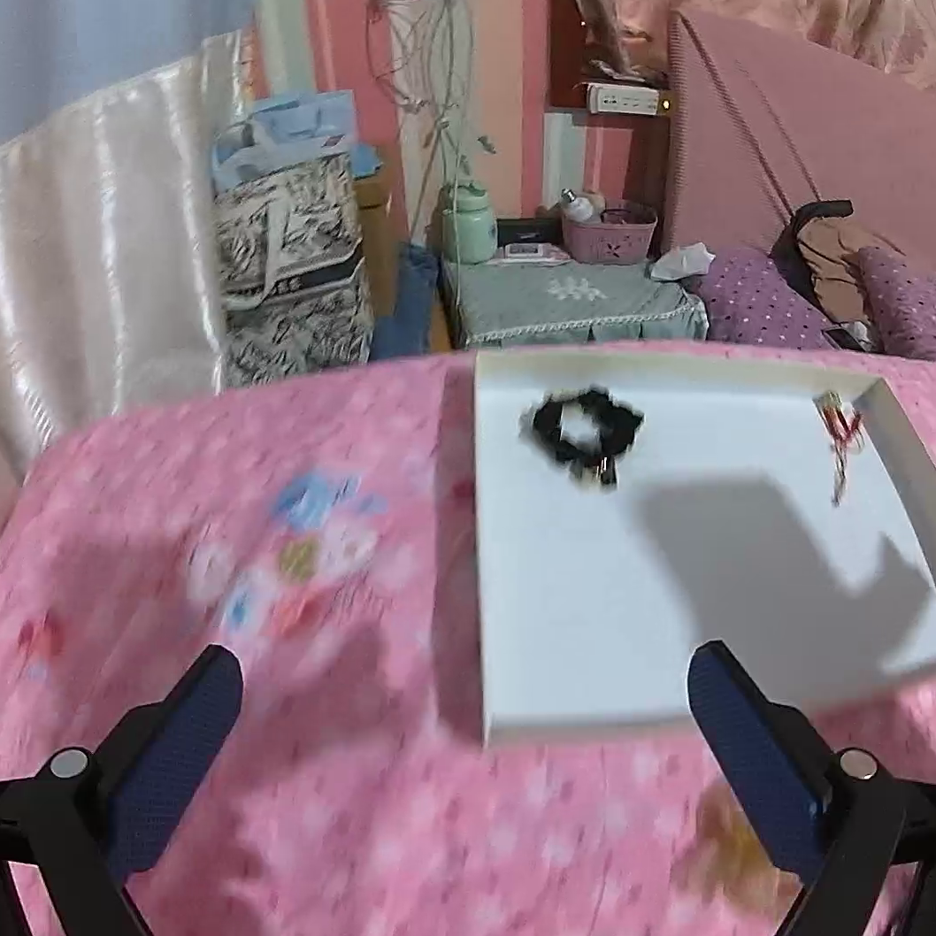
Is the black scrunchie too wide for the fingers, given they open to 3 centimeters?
Yes

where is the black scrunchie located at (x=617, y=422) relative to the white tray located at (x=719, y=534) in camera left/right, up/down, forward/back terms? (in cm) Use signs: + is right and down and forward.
(-5.4, -6.8, +3.5)

